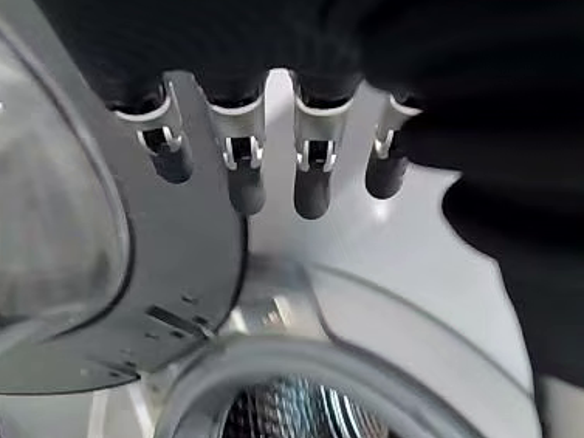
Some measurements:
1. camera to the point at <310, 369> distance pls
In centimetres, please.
32 cm
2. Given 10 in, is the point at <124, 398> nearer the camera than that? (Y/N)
N
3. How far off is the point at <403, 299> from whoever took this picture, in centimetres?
29 cm
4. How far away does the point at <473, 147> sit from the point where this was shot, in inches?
3 in
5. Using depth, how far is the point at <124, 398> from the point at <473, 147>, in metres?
0.45 m
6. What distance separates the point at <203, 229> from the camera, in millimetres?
279 mm
